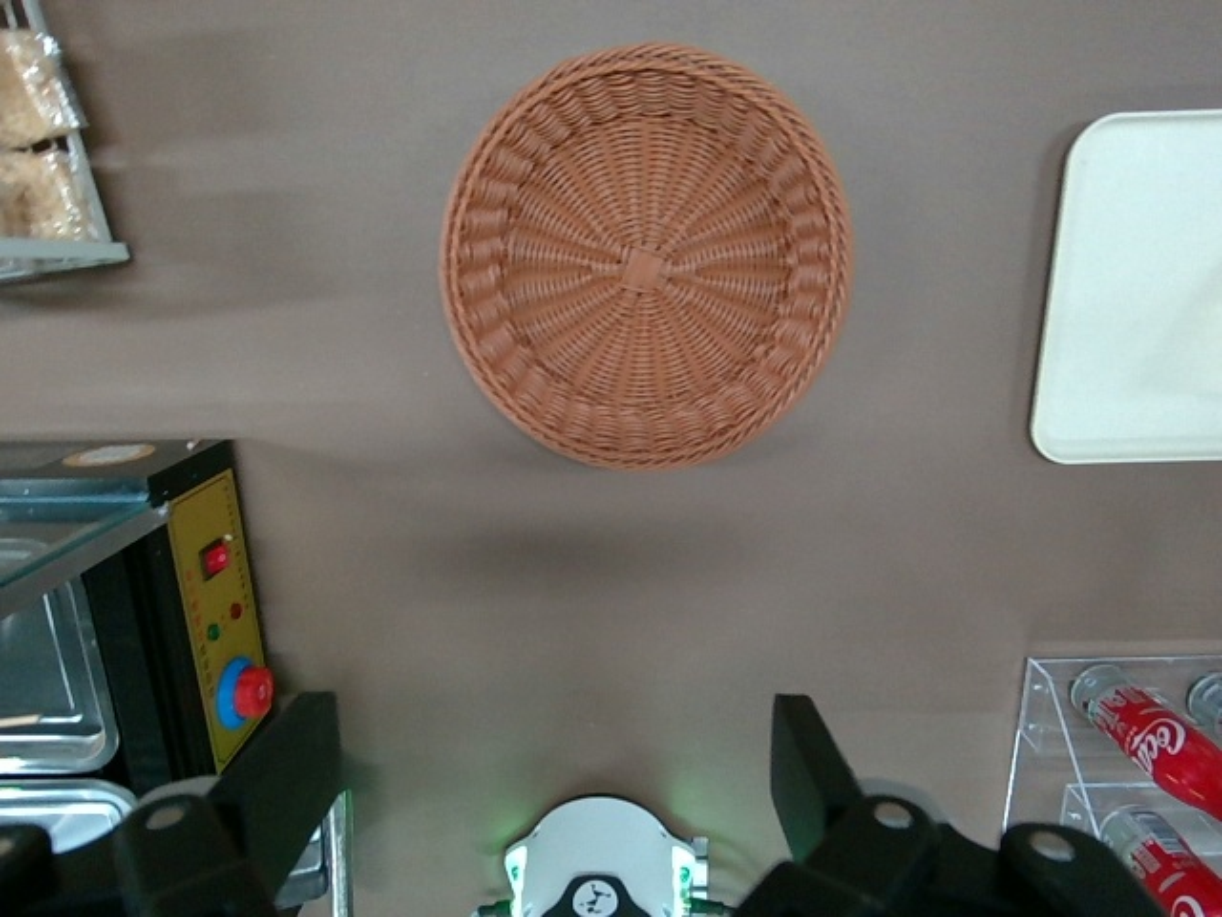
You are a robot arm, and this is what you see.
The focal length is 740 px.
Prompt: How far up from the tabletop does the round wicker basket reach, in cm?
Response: 5.9 centimetres

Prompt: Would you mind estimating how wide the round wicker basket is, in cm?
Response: 28.9 centimetres

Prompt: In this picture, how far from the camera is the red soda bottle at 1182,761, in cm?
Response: 54.9 centimetres

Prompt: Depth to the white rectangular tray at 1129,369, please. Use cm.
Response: 59.4 centimetres

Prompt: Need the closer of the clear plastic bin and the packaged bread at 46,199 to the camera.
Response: The packaged bread

